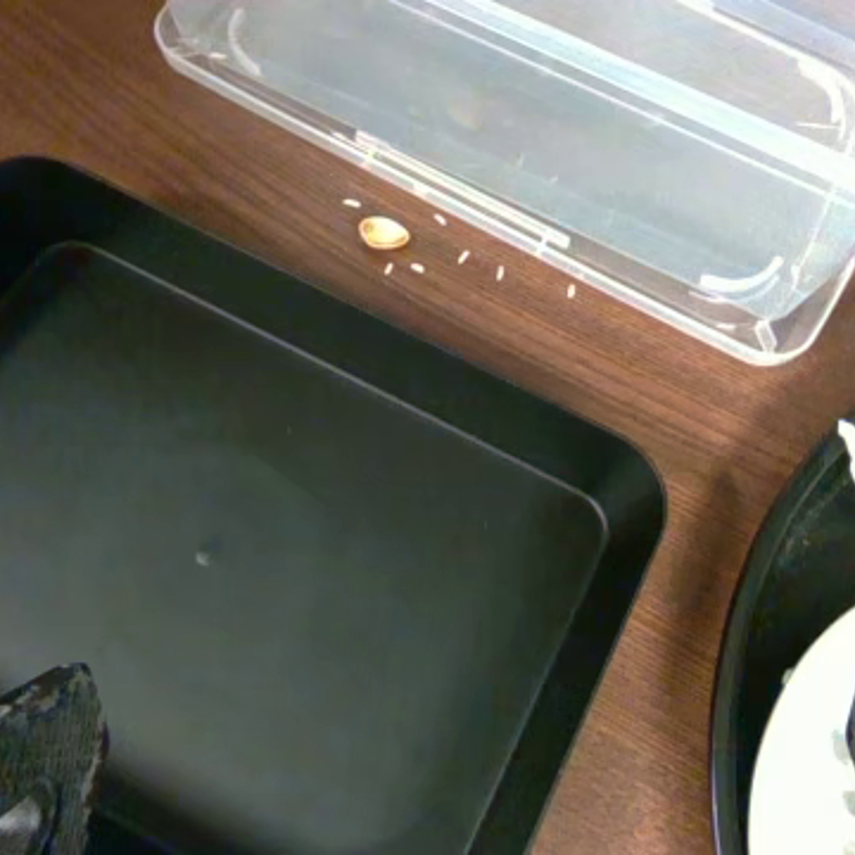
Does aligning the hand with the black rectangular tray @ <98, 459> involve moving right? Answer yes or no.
no

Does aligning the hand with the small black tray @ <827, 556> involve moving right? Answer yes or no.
yes

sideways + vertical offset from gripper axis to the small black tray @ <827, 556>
The gripper should go 12.9 centimeters right and 9.8 centimeters down.

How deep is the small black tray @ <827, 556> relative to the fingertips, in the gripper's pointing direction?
Close to 16.8 centimeters.

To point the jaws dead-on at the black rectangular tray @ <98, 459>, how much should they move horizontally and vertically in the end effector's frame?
It's 14.0 centimeters left and 6.0 centimeters down.

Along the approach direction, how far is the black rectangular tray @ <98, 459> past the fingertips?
Roughly 17.5 centimeters.

